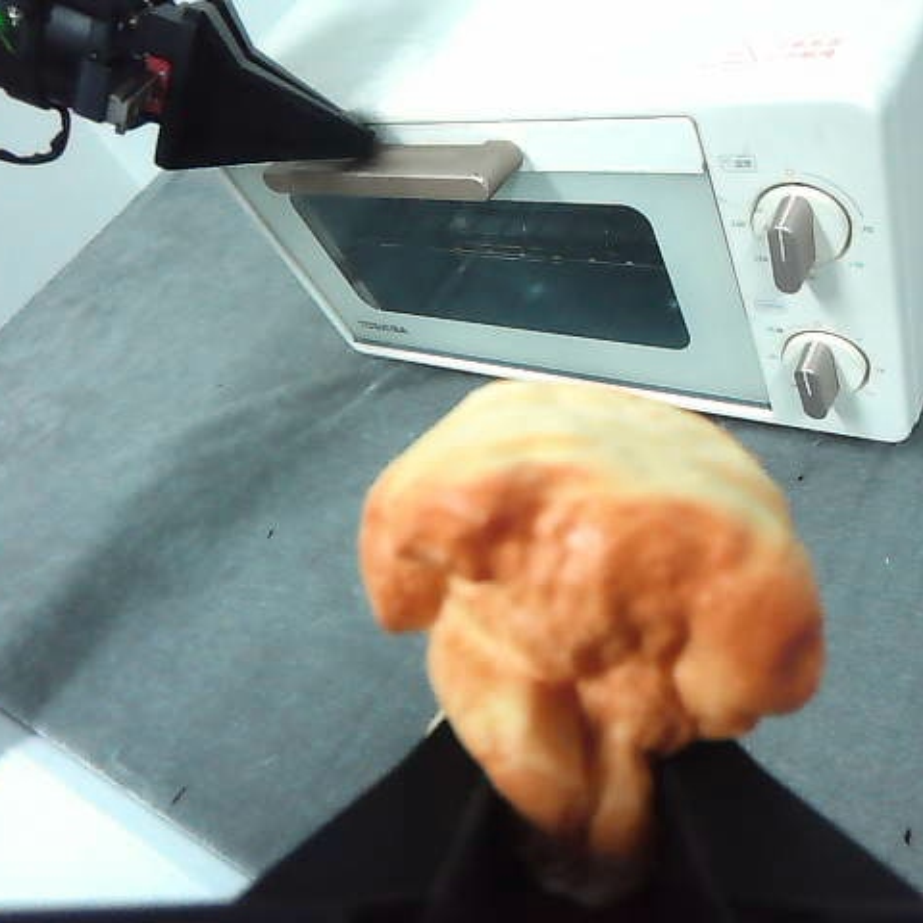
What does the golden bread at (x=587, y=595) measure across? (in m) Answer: approximately 0.043 m
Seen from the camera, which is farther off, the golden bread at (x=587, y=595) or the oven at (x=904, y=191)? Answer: the oven
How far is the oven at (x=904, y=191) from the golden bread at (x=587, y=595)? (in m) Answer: approximately 0.275 m
